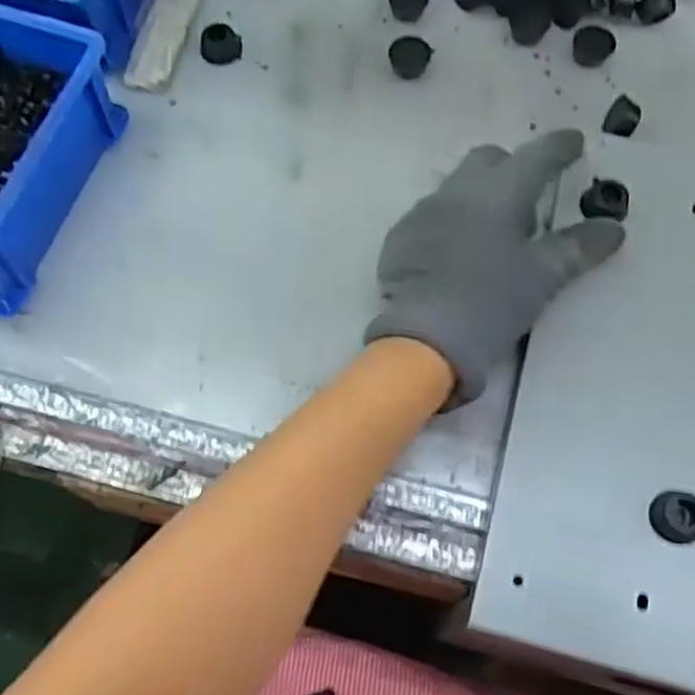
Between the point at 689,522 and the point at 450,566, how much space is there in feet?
0.361

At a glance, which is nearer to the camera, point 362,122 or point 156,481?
point 156,481

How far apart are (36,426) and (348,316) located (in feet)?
0.546

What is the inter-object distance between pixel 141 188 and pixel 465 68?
203 mm

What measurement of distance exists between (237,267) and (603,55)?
25.2cm

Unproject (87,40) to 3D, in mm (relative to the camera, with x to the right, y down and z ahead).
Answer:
(-134, -158, 412)

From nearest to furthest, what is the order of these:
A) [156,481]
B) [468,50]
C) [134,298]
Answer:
[156,481], [134,298], [468,50]

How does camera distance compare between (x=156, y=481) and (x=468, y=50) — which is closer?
(x=156, y=481)

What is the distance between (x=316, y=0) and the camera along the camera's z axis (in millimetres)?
494

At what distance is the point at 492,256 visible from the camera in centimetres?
36.6

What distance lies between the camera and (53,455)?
1.306 ft

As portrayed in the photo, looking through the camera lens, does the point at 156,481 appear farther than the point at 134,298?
No

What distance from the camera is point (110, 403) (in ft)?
1.335

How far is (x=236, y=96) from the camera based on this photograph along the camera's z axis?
47.0cm

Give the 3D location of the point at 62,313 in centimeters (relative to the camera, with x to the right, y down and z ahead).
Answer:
(-15.3, -1.9, 43.0)

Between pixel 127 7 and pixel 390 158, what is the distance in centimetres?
18.2

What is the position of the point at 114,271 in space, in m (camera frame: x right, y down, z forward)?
(-0.127, -0.042, 0.436)

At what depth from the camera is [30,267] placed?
0.426 metres

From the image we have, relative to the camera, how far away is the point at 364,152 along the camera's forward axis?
0.456m

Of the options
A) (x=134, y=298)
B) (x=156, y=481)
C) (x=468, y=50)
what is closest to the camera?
(x=156, y=481)

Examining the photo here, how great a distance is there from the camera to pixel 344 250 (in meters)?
0.432

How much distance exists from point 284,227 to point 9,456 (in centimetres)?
18.3

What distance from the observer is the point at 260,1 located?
495mm
